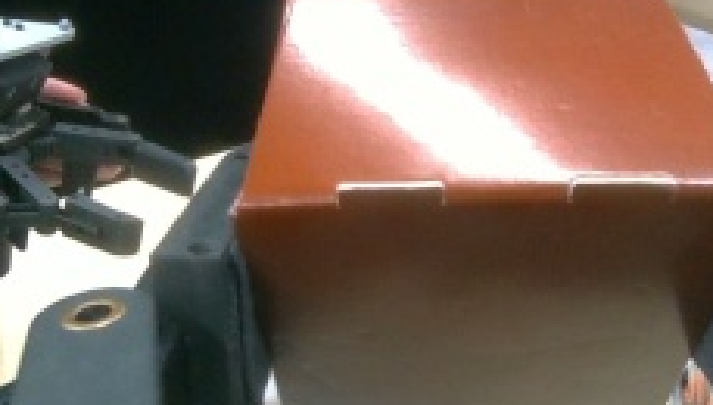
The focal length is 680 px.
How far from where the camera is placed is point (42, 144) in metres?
0.40

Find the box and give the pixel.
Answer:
(499, 232)

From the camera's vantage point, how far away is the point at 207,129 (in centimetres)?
151.2

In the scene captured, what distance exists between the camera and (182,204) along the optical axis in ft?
2.17

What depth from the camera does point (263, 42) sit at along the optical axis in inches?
57.67

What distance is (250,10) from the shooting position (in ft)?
4.65

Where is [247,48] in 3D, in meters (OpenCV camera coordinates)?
(-0.231, -0.333, 1.456)

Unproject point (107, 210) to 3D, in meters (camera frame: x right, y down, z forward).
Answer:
(-0.126, 0.003, 0.357)

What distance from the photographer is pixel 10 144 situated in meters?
0.38

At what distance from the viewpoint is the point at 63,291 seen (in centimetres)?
56.8

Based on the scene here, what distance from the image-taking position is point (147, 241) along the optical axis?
612mm
